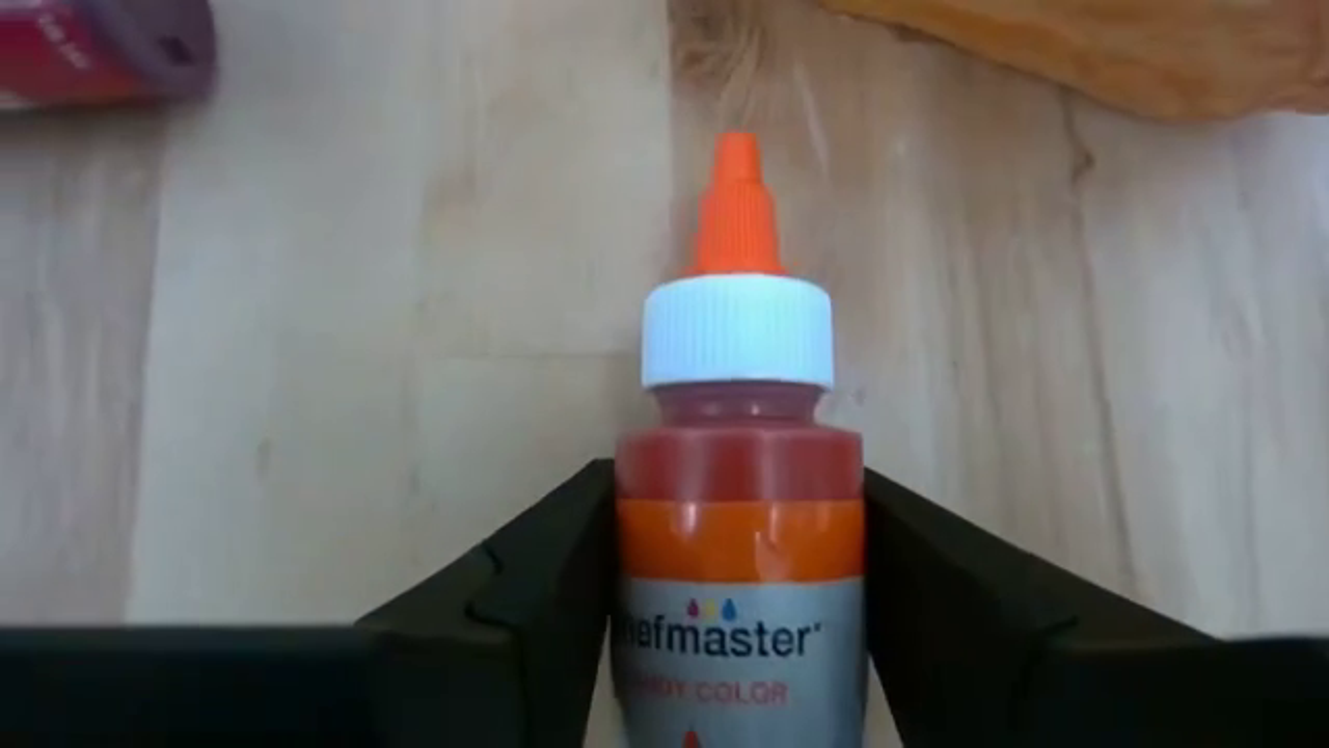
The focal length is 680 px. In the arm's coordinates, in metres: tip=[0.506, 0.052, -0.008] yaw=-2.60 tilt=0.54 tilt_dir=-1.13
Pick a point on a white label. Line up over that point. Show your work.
White label: at (740, 661)
Where the gripper would land: (730, 492)
Offset right in the picture ≈ -0.003 m
Offset up in the picture ≈ -0.019 m
Picture right, in the arm's axes = (cos(yaw), sin(yaw)) = (cos(-2.60), sin(-2.60)) = (-0.857, -0.516)
Picture up, in the arm's axes = (-sin(yaw), cos(yaw)) = (0.516, -0.857)
Move = offset right * picture right + offset up * picture up = -0.003 * (-0.857, -0.516) + (-0.019) * (0.516, -0.857) = (-0.007, 0.018) m
Goal = tip + move = (0.506, 0.052) + (-0.007, 0.018) = (0.499, 0.070) m
Distance to move = sqrt((-0.007)^2 + 0.018^2) = 0.019 m
Lined up to begin with (within 0.02 m)? 0.019 < 0.02, so yes
